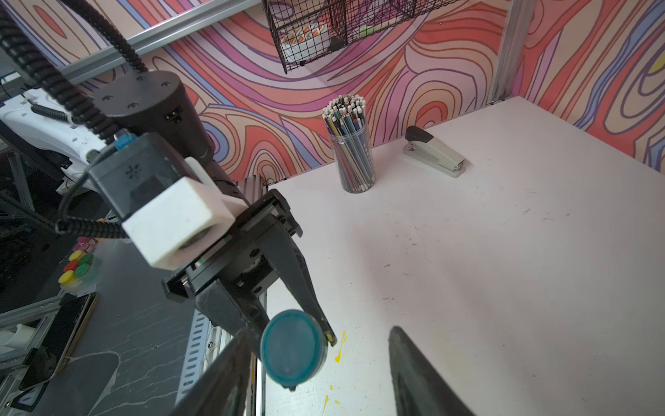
Prompt: Does moving the teal lid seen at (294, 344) a short way to the left in the image take it farther from the grey stapler?
Response: Yes.

Prompt: For an arm entering from the left edge of the camera's view, which of the grey stapler or the teal lid is first in line?
Response: The teal lid.

Prompt: If the picture loses rows of pixels from its top, does the grey stapler outlast the teal lid?
Response: No.

Prompt: After exchanging the positions of the teal lid and the grey stapler, would the camera see the grey stapler as the more distant of the two?
Response: No.

Prompt: In pixel coordinates with the origin at the top-left and y increasing downward, which has the larger y value: the teal lid or the grey stapler?
Response: The teal lid.

Prompt: Is it true that the teal lid is closer to the camera than the grey stapler?
Response: Yes.

